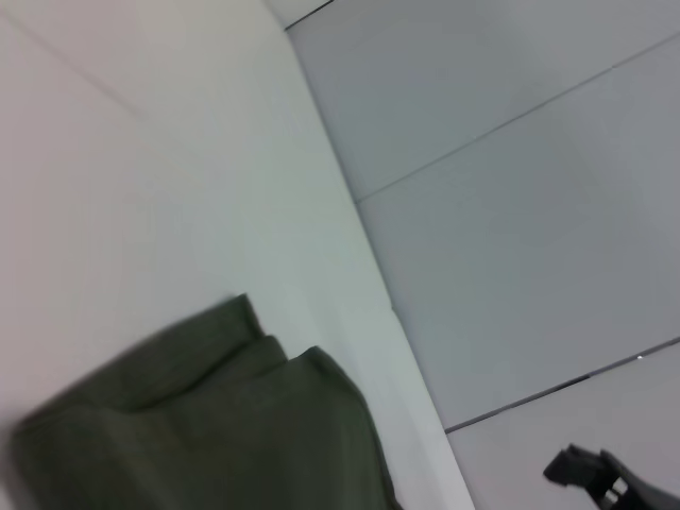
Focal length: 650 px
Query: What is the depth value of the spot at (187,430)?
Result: Close to 11.3 inches.
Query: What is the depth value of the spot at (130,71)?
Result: Close to 17.9 inches.
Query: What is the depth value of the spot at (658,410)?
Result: Close to 29.4 inches.
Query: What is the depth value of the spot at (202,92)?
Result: Close to 22.7 inches.
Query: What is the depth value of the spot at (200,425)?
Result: Close to 11.7 inches.
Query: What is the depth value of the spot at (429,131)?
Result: Close to 38.0 inches.
